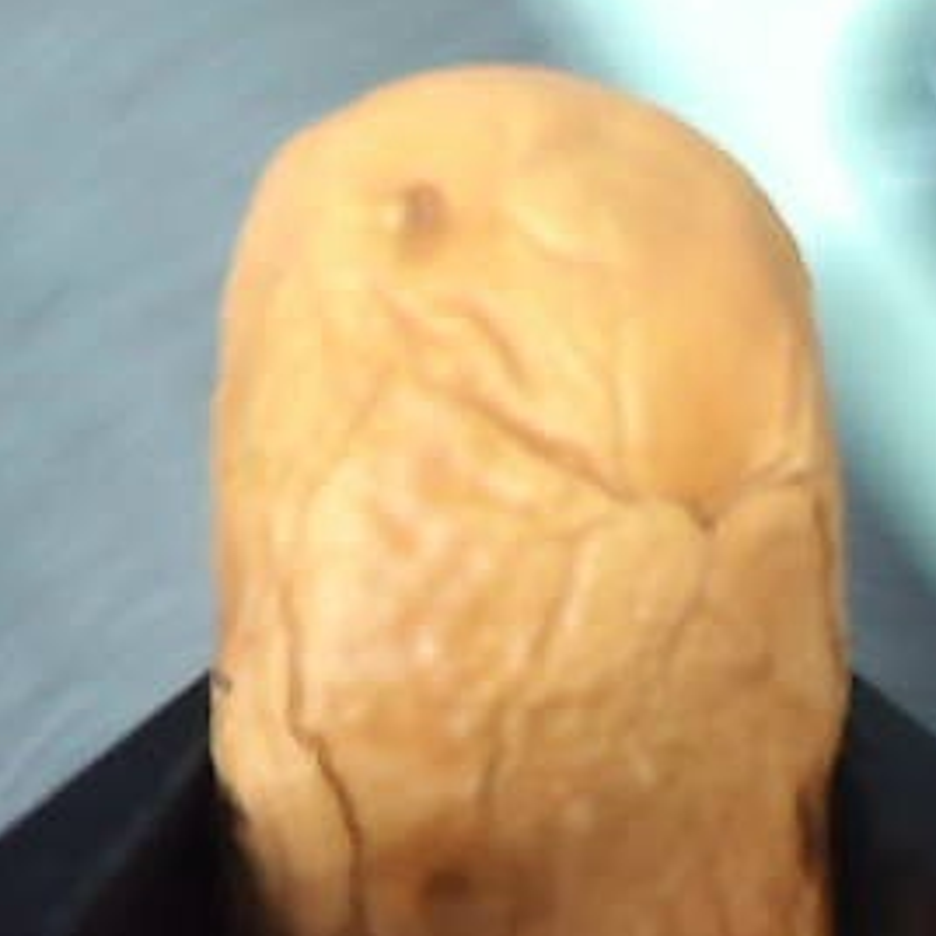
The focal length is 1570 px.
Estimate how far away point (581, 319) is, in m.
0.104
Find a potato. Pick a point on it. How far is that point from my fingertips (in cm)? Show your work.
Where the fingertips would meet: pixel (529, 718), depth ~ 12.3 cm
Potato: pixel (525, 626), depth ~ 9.6 cm
Ahead = object depth - fingertip depth = 9.6 - 12.3 = -2.7 cm
Right of the fingertips ~ 0.0 cm
Down from the fingertips ~ -1.2 cm
Total distance = sqrt(ahead**2 + right**2 + down**2) = sqrt((-2.7)**2 + 0.0**2 + (-1.2)**2) = 3.0 cm
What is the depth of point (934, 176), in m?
0.211
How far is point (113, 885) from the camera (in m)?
0.090
